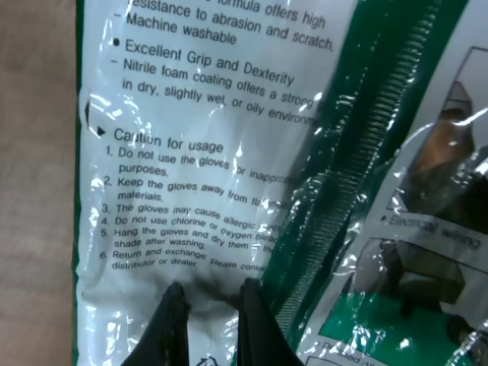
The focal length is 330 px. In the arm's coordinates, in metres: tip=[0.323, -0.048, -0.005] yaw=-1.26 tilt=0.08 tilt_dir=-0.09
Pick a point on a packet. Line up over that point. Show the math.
Packet: at (426, 280)
Spot straight below the gripper: (219, 293)
Offset right in the picture ≈ 0.061 m
Offset up in the picture ≈ 0.006 m
Picture right, in the arm's axes = (cos(yaw), sin(yaw)) = (cos(-1.26), sin(-1.26)) = (0.306, -0.952)
Picture up, in the arm's axes = (-sin(yaw), cos(yaw)) = (0.952, 0.306)
Move = offset right × picture right + offset up × picture up = 0.061 × (0.306, -0.952) + 0.006 × (0.952, 0.306) = (0.024, -0.056) m
New position = tip + move = (0.323, -0.048) + (0.024, -0.056) = (0.347, -0.104) m
Distance to move = √(0.024² + (-0.056)²) = 0.061 m
Lined up before moving (within 0.02 m)? 0.061 ≥ 0.02, so no
